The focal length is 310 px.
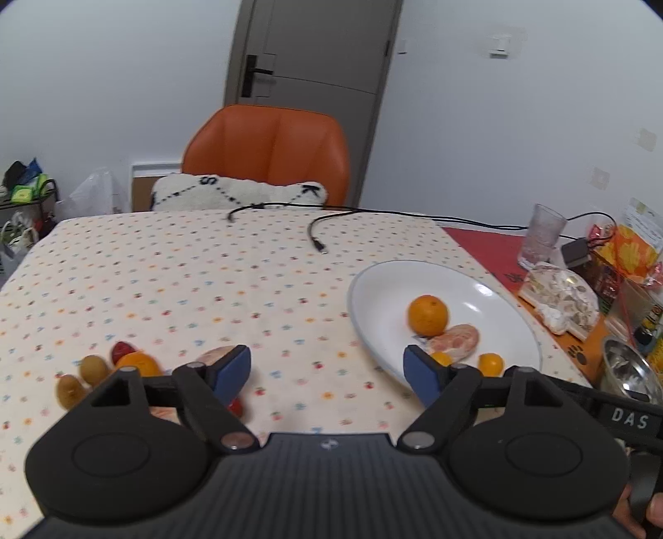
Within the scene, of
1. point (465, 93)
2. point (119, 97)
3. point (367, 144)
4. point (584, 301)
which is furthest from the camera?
point (367, 144)

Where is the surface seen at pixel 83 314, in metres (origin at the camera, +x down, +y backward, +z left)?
(0.036, -0.232, 0.244)

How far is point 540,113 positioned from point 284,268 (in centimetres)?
95.6

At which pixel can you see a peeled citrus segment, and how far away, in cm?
(456,341), 26.5 cm

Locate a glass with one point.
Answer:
[543,241]

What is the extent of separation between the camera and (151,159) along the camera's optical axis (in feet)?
4.45

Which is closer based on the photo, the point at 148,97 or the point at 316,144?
the point at 316,144

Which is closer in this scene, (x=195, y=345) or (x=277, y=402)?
(x=277, y=402)

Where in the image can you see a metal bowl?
(630, 371)

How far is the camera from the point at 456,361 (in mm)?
253

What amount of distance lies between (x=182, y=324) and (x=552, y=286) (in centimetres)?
48.2

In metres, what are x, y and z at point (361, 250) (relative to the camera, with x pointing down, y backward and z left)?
(-0.039, -0.442, -0.046)

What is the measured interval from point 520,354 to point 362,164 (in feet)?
5.61

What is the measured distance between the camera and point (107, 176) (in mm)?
1145

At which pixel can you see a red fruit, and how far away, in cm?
(121, 350), 19.4 cm

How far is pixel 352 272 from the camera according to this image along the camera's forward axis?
384 mm

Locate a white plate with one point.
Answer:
[373,290]

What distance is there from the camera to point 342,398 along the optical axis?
0.743 feet

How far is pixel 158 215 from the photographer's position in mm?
429

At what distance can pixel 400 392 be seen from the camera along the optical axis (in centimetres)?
24.0

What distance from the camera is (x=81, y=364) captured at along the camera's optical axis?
0.554ft

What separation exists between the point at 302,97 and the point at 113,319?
157.0 centimetres

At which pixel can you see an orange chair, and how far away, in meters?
(269, 149), 0.826 meters
